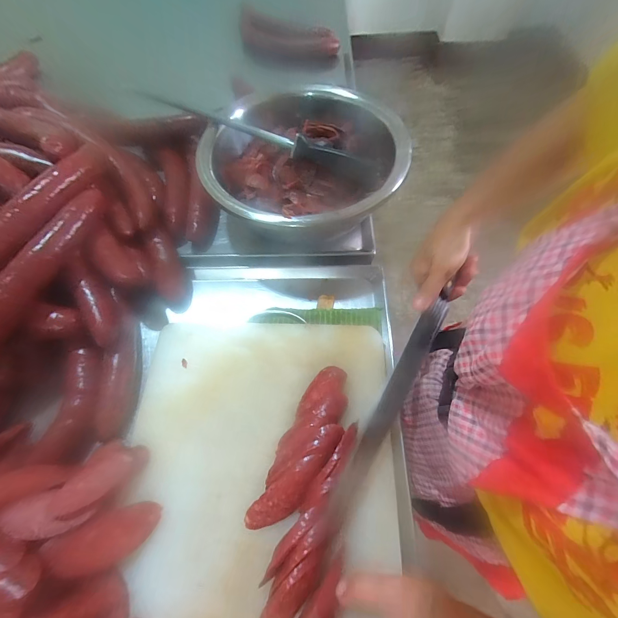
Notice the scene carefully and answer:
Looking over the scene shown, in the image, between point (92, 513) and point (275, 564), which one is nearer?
point (275, 564)

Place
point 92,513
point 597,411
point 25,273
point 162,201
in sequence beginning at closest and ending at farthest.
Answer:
1. point 597,411
2. point 92,513
3. point 25,273
4. point 162,201

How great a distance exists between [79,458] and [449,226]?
1.601ft

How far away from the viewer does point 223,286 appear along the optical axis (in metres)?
0.47

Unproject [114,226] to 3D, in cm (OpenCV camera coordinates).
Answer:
(-26.0, -11.0, 40.6)

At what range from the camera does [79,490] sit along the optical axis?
0.30 meters

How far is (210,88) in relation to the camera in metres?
0.90

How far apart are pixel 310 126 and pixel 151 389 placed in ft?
1.40

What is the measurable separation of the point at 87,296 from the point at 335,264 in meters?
0.33

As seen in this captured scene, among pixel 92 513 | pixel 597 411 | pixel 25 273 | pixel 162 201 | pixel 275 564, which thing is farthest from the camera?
pixel 162 201

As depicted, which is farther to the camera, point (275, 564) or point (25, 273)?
point (25, 273)

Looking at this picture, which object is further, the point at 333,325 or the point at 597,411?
the point at 333,325

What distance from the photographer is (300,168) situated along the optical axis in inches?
16.51

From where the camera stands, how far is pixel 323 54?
0.80 m

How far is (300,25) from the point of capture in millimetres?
616

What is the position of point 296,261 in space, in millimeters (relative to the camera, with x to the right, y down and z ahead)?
(-19, -71, 455)

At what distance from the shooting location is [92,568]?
0.934 feet

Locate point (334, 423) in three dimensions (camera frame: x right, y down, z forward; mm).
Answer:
(28, 122, 324)

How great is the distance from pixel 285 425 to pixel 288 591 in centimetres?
14.1

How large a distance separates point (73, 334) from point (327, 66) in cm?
93.8

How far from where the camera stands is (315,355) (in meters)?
0.38

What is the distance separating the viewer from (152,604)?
0.928 ft

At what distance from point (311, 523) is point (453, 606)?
0.409 ft
